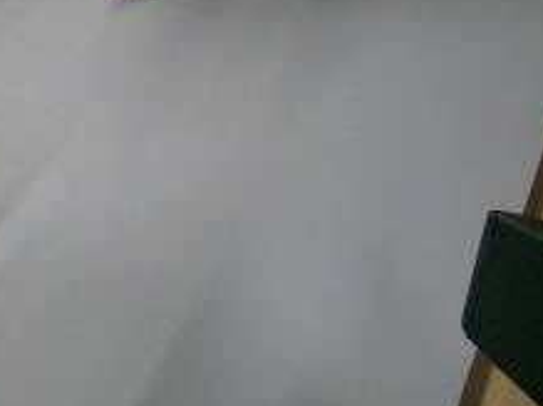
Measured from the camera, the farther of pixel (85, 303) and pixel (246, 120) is pixel (246, 120).
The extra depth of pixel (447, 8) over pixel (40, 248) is 0.055 meters.
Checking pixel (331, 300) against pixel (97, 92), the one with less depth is pixel (331, 300).
